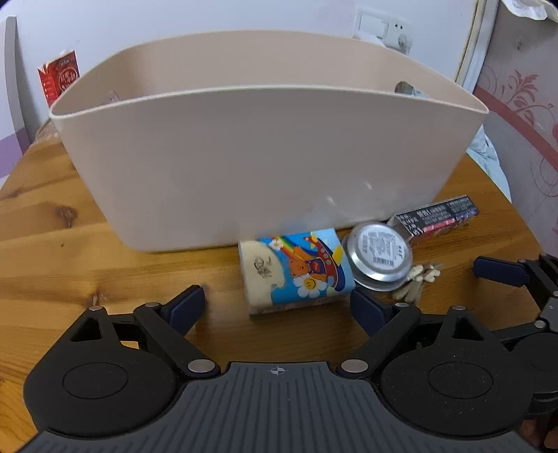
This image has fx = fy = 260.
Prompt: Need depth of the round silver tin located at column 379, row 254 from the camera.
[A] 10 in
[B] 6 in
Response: [B]

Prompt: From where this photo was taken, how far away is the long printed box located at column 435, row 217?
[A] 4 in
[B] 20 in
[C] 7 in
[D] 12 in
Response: [C]

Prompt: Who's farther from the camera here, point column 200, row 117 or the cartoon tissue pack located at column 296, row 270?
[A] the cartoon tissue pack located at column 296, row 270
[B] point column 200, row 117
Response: [A]

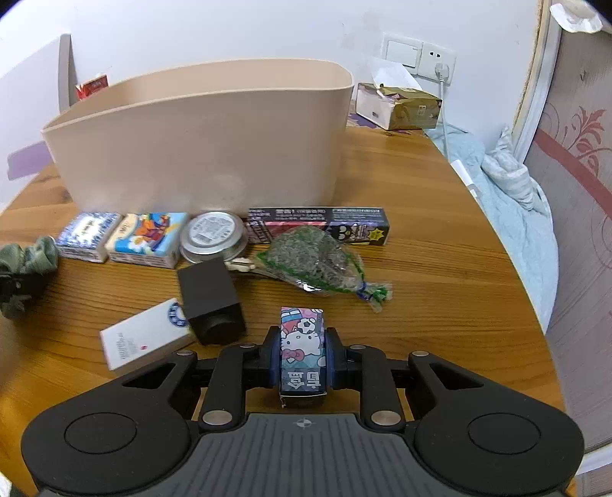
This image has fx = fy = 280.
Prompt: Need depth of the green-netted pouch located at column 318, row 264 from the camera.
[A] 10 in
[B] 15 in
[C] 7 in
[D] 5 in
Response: [C]

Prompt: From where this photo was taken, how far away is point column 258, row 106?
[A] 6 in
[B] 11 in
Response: [A]

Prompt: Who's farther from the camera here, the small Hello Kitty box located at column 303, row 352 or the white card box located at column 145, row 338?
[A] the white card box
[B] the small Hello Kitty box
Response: [A]

